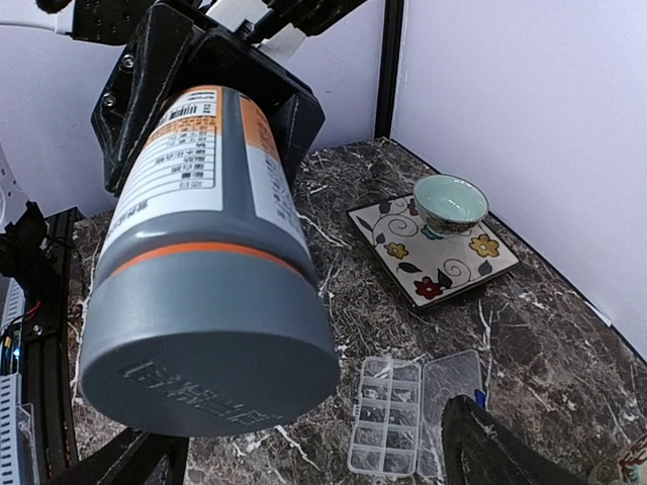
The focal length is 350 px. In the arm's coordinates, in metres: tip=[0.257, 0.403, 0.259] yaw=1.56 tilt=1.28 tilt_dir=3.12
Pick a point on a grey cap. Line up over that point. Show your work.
Grey cap: pixel (206, 338)
Going straight down, the gripper lands at: (315, 419)
Offset right in the image: about -0.017 m
Offset up in the image: about -0.009 m (as if seen from straight overhead; perspective puts the point's pixel above the landing spot)
Image right, in the arm's axes = (cos(yaw), sin(yaw)) = (cos(1.56), sin(1.56)) = (0.011, 1.000)
Image up, in the arm's axes = (-sin(yaw), cos(yaw)) = (-1.000, 0.011)
Move = offset right * image right + offset up * image up = -0.017 * (0.011, 1.000) + (-0.009) * (-1.000, 0.011) = (0.009, -0.017) m
Goal = tip + move = (0.257, 0.403) + (0.009, -0.017) = (0.266, 0.386) m
Length of the move = sqrt(0.009^2 + (-0.017)^2) = 0.019 m
Lined up already (within 0.02 m)? 0.019 < 0.02, so yes
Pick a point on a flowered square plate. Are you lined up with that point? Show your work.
Flowered square plate: pixel (404, 253)
Going straight down, the gripper lands at: (315, 419)
Offset right in the image: about 0.135 m
Offset up in the image: about 0.318 m
Image right, in the arm's axes = (cos(yaw), sin(yaw)) = (cos(1.56), sin(1.56)) = (0.011, 1.000)
Image up, in the arm's axes = (-sin(yaw), cos(yaw)) = (-1.000, 0.011)
Move = offset right * image right + offset up * image up = 0.135 * (0.011, 1.000) + 0.318 * (-1.000, 0.011) = (-0.317, 0.138) m
Goal = tip + move = (0.257, 0.403) + (-0.317, 0.138) = (-0.060, 0.541) m
Length of the move = sqrt((-0.317)^2 + 0.138^2) = 0.346 m
Lined up (within 0.02 m)? 0.346 >= 0.02, so no
